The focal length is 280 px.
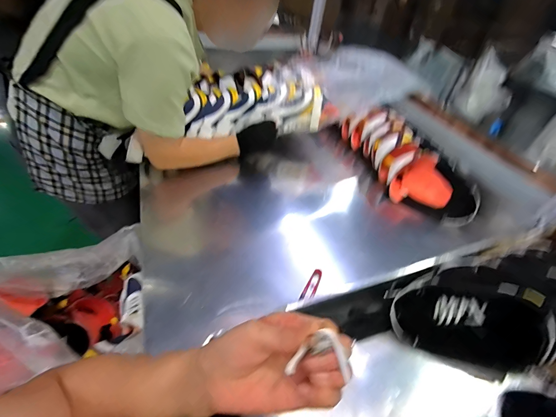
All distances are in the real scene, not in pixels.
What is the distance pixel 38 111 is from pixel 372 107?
87.4cm

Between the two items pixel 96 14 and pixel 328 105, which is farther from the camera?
pixel 328 105

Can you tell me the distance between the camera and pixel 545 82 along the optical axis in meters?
2.03

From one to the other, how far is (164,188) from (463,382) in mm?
768

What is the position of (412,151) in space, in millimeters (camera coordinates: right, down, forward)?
(360, -152, 756)

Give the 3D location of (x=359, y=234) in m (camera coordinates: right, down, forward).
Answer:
(0.264, 0.085, 0.921)

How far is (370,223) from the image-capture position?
0.89m

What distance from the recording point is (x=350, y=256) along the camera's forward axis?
3.079 feet

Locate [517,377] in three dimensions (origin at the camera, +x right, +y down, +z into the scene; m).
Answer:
(0.376, 0.265, 0.444)

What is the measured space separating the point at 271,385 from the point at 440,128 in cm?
93.7

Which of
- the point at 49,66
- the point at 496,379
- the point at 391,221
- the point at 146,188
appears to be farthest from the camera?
the point at 391,221

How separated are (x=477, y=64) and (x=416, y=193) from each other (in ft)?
6.32

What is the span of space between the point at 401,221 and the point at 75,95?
34.94 inches

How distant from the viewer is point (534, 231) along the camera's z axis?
1.995 feet

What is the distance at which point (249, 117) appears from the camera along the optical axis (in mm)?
793

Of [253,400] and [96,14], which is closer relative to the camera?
[253,400]

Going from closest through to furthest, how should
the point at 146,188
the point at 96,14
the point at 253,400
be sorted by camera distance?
the point at 253,400 < the point at 96,14 < the point at 146,188

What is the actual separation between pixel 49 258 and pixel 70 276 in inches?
3.44

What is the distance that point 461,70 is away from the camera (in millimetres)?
2239

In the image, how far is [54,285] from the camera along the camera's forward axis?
2.693ft

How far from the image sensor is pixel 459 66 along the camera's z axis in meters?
2.33

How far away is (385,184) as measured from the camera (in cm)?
80.7

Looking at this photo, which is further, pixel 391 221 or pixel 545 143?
pixel 545 143
